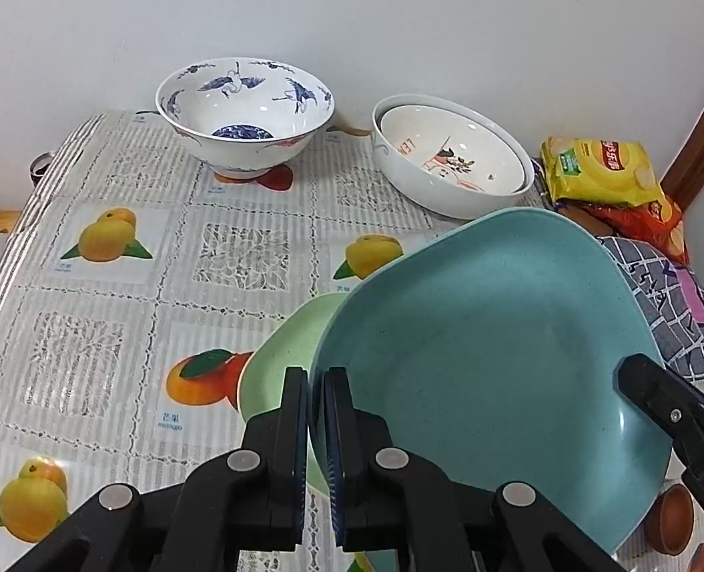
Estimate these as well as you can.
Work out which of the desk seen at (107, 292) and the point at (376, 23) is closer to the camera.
The desk seen at (107, 292)

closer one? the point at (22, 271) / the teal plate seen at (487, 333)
The teal plate seen at (487, 333)

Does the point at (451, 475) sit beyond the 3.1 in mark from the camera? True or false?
True

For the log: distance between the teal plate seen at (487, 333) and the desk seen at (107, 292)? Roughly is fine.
11 in

